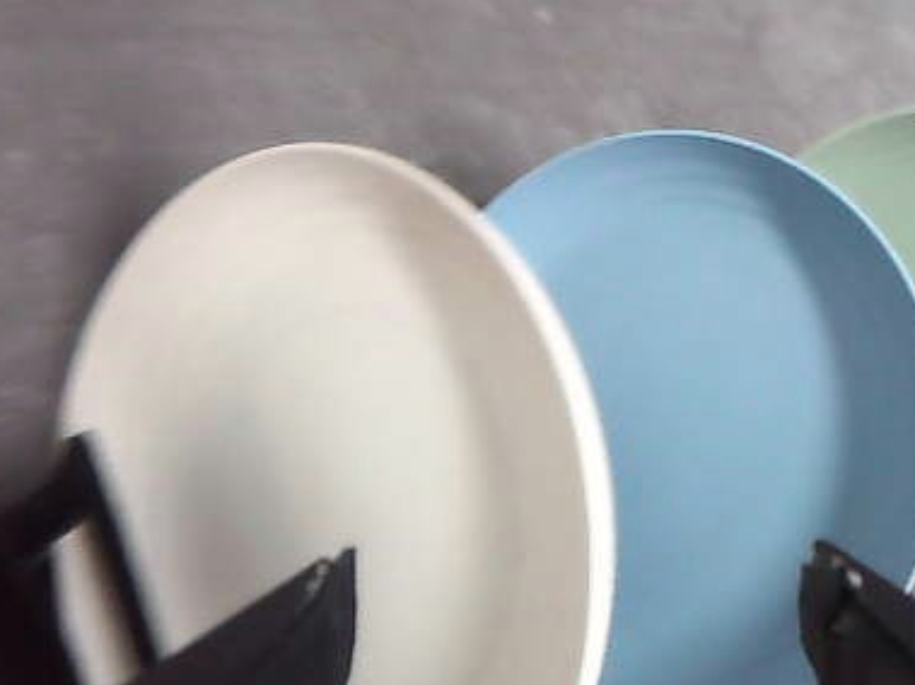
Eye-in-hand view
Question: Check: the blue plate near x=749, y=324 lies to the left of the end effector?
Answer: No

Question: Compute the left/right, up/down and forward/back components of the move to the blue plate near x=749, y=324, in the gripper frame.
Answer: 5.6 cm right; 4.6 cm down; 23.6 cm forward

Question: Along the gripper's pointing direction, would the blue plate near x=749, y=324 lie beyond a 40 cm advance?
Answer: No

